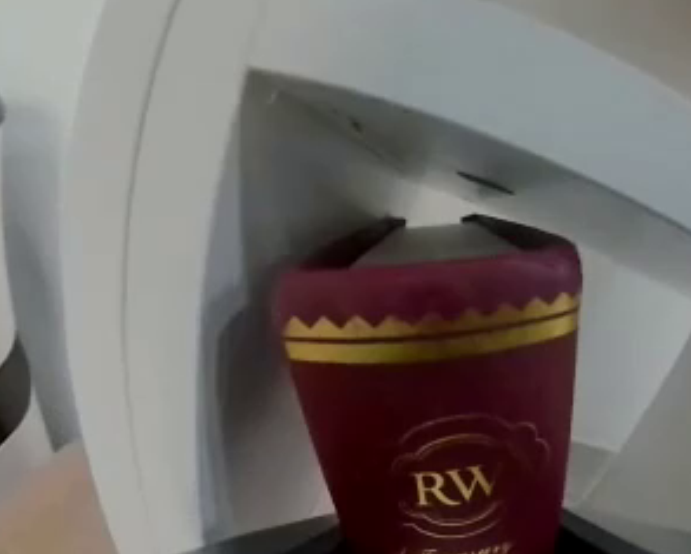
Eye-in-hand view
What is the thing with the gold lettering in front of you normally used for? Packaging and holding a product
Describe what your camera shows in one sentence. A dark red package with gold zigzag trim and the gold letters "RW" stands up close in front of a white, angular structure, with dark gripper-like parts around it.
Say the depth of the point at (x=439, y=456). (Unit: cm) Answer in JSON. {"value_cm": 4.9}
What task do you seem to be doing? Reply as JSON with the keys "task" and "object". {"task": "seemingly gripping or handling a package", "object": "dark red package with gold trim"}
